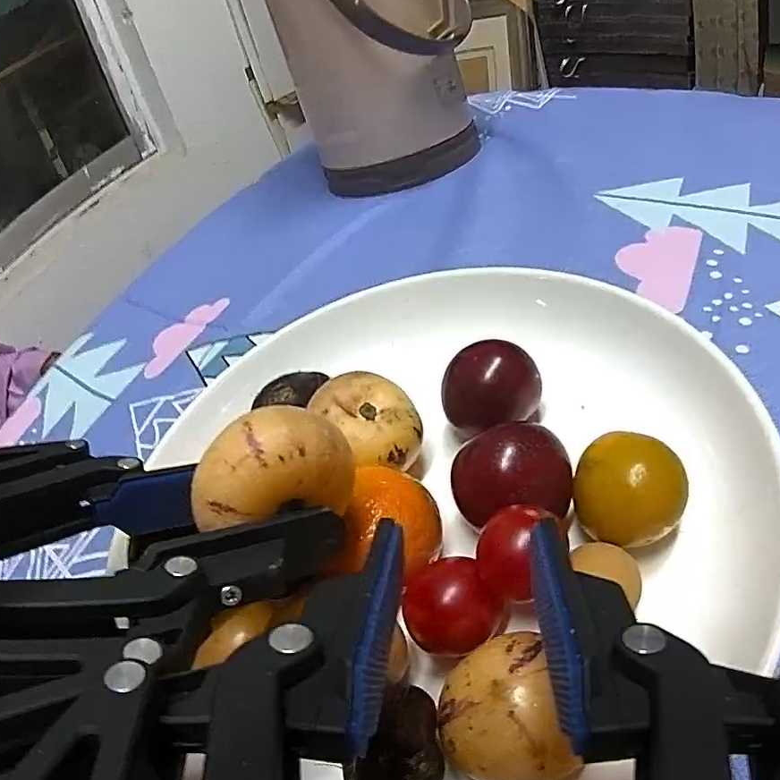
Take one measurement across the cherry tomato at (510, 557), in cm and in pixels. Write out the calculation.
Real size ≈ 2.7 cm
Edge pixels: (491, 589), (541, 508)
Apparent size = √((541 − 491)² + (589 − 508)²) = 95 px
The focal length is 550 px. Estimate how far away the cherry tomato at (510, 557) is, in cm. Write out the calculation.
Distance from the camera = focal length × real size / apparent size = 550 × 2.7 / 95 = 15.6 cm
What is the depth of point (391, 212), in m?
0.420
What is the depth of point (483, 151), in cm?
47.2
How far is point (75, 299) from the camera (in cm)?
104.7
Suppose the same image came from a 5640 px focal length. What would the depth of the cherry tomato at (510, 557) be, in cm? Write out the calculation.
Distance from the camera = focal length × real size / apparent size = 5640 × 2.7 / 95 = 160.3 cm
